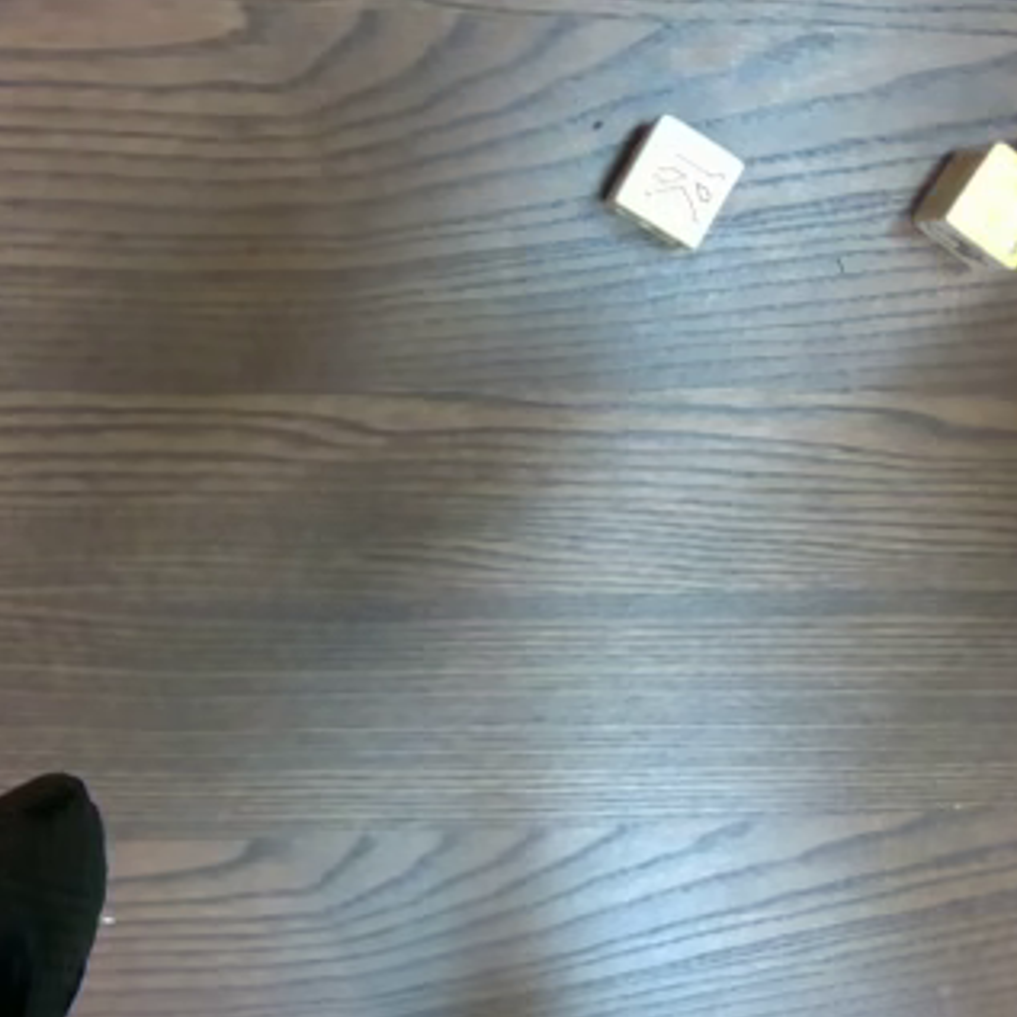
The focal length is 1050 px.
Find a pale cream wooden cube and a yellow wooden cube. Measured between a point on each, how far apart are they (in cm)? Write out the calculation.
Pale cream wooden cube: pixel (681, 174), depth ≈ 31.4 cm
Yellow wooden cube: pixel (989, 210), depth ≈ 32.7 cm
Gap in the image plane ≈ 9.8 cm
Depth gap = 32.7 - 31.4 = 1.3 cm
Total distance = √(gap in the image plane² + depth gap²) = √(9.8² + 1.3²) = 9.9 cm
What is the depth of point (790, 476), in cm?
37.0
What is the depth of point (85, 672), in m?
0.353
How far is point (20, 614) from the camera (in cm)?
34.6
